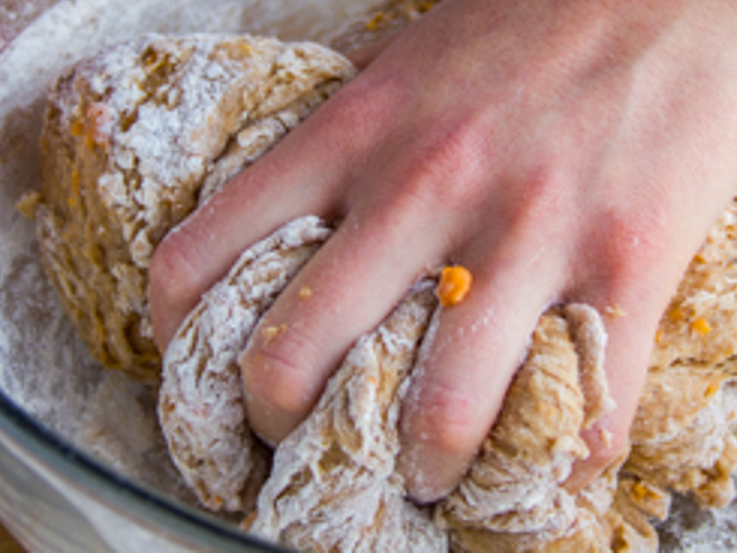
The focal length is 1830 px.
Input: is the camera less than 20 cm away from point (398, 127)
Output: Nope.
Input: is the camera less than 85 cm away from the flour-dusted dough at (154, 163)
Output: Yep.
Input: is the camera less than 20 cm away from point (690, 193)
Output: Nope.
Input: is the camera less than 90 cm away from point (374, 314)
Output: Yep.
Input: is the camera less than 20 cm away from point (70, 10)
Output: Nope.
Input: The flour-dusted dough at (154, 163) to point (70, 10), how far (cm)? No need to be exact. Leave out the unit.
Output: 10
